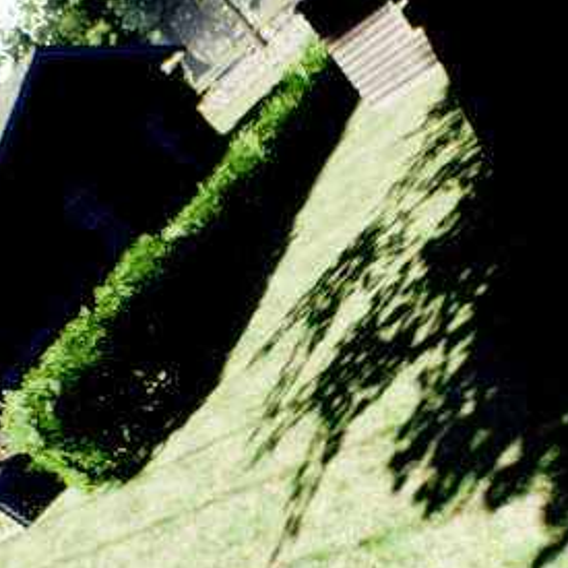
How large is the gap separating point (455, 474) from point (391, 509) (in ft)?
2.46

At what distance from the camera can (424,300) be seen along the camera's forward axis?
883 centimetres

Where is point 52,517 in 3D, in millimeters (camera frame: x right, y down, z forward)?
(-4234, 4407, 12678)

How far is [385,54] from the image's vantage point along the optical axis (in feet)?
56.5

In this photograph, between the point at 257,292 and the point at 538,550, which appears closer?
the point at 538,550

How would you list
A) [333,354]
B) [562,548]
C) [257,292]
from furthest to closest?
[257,292] > [333,354] > [562,548]

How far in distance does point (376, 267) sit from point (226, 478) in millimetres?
4102

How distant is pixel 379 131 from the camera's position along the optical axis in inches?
665

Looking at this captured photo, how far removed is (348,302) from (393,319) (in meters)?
1.56

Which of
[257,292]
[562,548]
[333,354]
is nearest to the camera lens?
[562,548]

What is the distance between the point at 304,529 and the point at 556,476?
116 inches

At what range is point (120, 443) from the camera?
11.4 m

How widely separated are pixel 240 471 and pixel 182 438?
2461 mm

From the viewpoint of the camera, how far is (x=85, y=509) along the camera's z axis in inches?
466

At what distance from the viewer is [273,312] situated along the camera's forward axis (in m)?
12.5

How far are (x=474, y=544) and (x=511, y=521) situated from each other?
0.37 metres

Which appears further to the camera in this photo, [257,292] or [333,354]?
[257,292]

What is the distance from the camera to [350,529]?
6455 mm

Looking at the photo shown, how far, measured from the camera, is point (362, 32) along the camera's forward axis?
17105 mm

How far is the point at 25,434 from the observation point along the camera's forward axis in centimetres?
1078

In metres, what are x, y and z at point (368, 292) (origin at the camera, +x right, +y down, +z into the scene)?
(1.38, 0.16, 10.27)

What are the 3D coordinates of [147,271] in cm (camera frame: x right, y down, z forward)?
(-256, -19, 1335)

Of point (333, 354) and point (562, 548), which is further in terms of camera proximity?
point (333, 354)
